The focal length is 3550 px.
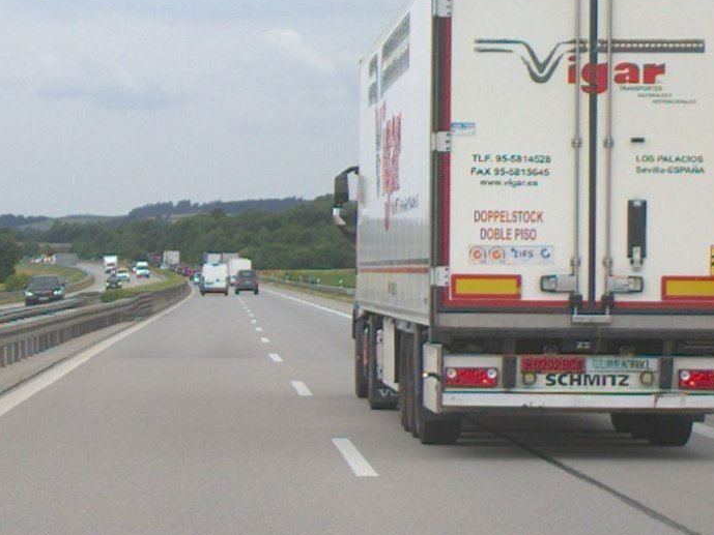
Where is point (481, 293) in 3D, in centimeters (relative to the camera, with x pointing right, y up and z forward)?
(95, -19, 2717)

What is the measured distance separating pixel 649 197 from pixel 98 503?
6.58m

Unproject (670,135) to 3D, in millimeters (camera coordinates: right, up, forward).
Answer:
(2422, 1016, 27528)

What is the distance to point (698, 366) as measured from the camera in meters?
27.8

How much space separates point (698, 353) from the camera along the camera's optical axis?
27.8 metres

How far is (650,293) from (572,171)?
1133 mm

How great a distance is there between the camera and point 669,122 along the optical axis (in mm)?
27526

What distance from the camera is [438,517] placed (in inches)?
848

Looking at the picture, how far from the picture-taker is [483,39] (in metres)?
27.1

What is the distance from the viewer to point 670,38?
90.4 feet

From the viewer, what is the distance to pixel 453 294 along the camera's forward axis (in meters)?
29.8

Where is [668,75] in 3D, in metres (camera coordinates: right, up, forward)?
(2.40, 1.48, 27.52)

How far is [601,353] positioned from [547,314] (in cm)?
58

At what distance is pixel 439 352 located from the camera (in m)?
33.7

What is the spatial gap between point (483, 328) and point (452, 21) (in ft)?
14.0

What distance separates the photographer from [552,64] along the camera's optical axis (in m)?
27.5
